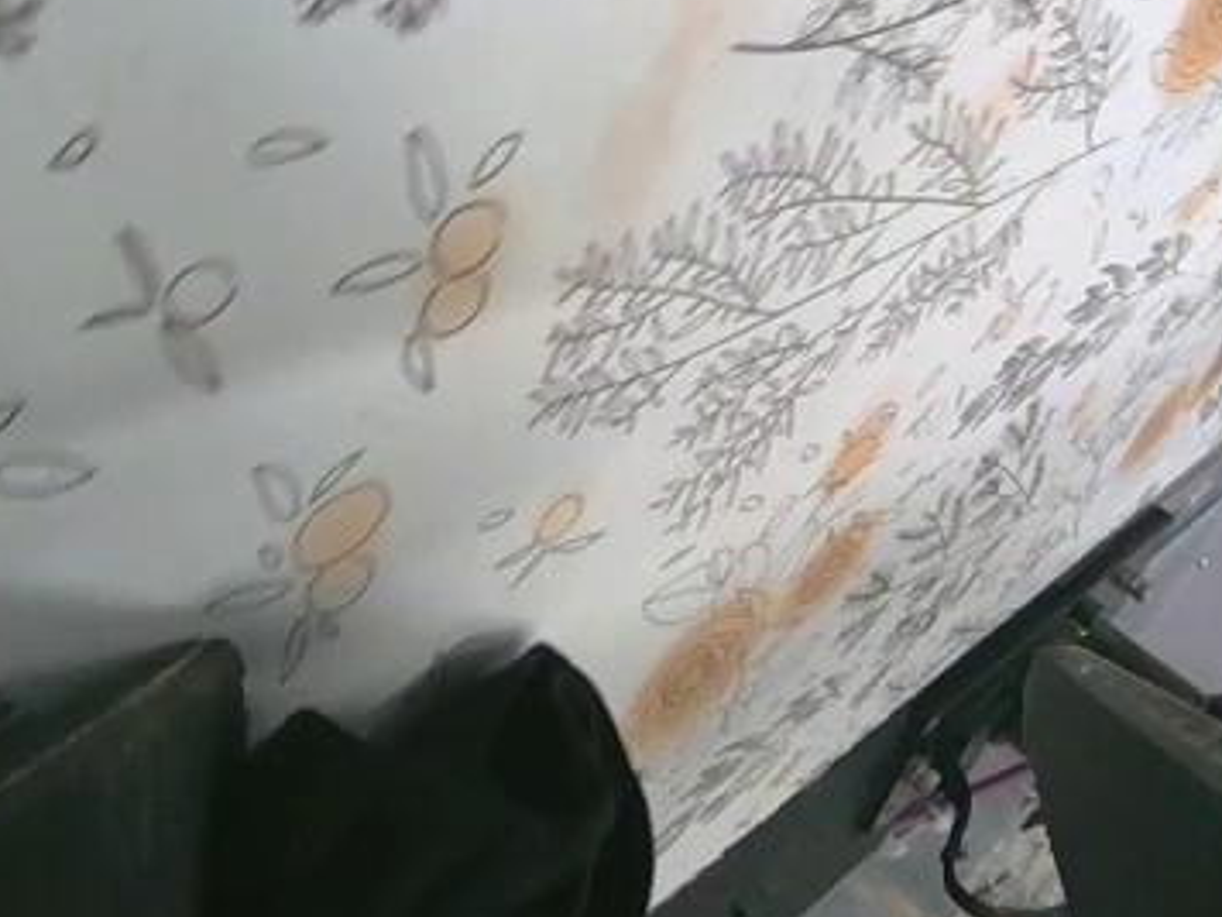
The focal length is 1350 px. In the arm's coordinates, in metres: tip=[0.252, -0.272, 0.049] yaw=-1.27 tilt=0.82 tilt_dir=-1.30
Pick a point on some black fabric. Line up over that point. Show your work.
Black fabric: at (420, 891)
Going straight down, the gripper lands at: (429, 506)
Offset right in the image ≈ -0.031 m
Offset up in the image ≈ -0.011 m
Image right, in the arm's axes = (cos(yaw), sin(yaw)) = (cos(-1.27), sin(-1.27)) = (0.296, -0.955)
Image up, in the arm's axes = (-sin(yaw), cos(yaw)) = (0.955, 0.296)
Move = offset right × image right + offset up × image up = -0.031 × (0.296, -0.955) + (-0.011) × (0.955, 0.296) = (-0.020, 0.026) m
Goal = tip + move = (0.252, -0.272) + (-0.020, 0.026) = (0.232, -0.246) m
Length of the move = √((-0.020)² + 0.026²) = 0.033 m
Lined up before the move (within 0.02 m)? 0.033 ≥ 0.02, so no
